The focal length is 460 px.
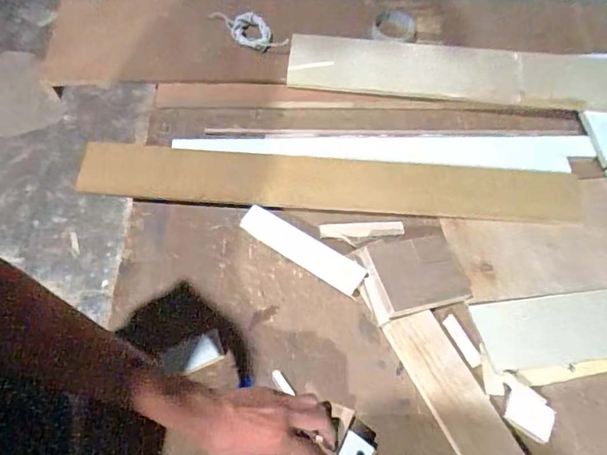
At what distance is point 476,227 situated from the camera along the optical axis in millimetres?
711

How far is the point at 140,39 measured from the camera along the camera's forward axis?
2.744 ft

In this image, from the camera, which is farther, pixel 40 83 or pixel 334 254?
pixel 40 83

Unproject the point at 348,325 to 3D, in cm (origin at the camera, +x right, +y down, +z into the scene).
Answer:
(6.3, 13.7, 64.4)

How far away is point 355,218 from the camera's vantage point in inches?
28.33

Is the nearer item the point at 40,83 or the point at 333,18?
the point at 333,18

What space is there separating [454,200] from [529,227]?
12.0 centimetres

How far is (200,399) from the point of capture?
1.574 feet

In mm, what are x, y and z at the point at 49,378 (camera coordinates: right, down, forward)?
(-224, 133, 406)

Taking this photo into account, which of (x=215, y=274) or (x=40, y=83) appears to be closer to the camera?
(x=215, y=274)

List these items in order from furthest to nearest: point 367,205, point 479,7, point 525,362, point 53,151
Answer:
point 53,151, point 479,7, point 367,205, point 525,362

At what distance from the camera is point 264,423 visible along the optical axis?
19.01 inches

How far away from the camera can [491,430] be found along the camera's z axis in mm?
572

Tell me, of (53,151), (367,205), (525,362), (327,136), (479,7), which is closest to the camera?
(525,362)

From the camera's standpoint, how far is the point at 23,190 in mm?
1583

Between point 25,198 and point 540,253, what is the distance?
5.214 feet

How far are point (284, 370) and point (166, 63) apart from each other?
0.57m

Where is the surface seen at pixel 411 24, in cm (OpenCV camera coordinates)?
(20.2, -38.1, 86.1)

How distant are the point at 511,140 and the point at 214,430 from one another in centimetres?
65.3

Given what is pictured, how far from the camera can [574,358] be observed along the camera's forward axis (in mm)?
611

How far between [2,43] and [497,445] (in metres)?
2.22

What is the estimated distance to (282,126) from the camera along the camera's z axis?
80.9cm

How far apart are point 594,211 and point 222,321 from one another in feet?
1.96
